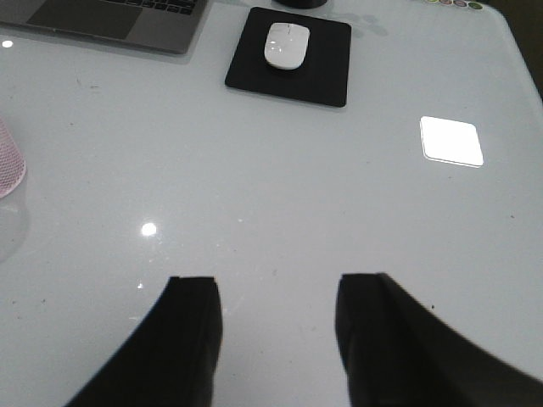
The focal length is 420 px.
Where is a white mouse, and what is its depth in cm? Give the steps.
Pixel: (285, 47)
Opposite edges: (265, 42), (305, 50)
Span in the image = sqrt((305 - 265)**2 + (50 - 42)**2) = 41 px
Real span ~ 5.7 cm
Distance from the camera = focal length * real span / span in the image = 420 * 5.7 / 41 = 58.4 cm
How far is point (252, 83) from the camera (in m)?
0.56
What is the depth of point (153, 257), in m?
0.39
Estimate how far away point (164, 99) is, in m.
0.53
